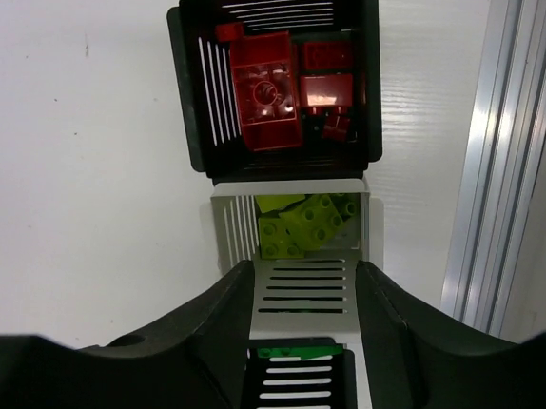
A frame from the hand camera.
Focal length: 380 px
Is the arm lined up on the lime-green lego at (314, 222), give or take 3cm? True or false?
false
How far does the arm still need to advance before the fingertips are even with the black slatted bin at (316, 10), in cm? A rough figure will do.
11cm in the pointing direction.
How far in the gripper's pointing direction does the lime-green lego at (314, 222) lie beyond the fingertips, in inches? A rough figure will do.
3in or so.
